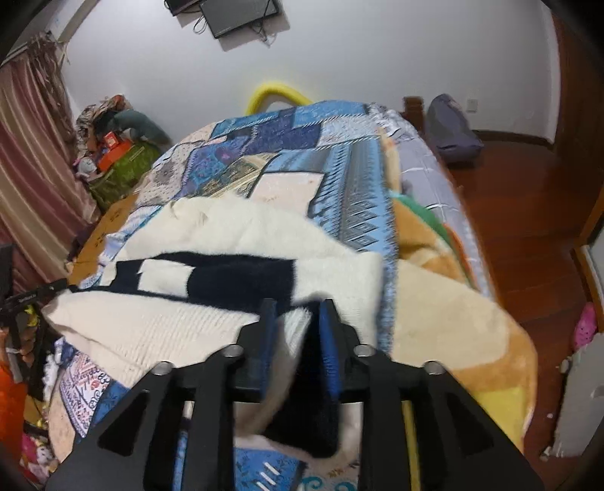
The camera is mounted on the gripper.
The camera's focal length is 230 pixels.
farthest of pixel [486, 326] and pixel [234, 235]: Pixel [234, 235]
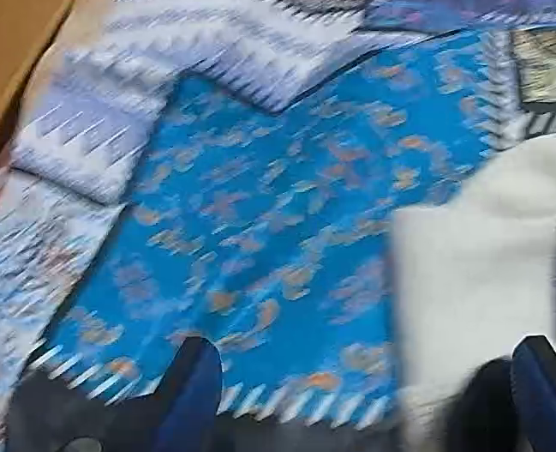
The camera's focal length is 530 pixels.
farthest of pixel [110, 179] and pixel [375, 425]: Pixel [110, 179]
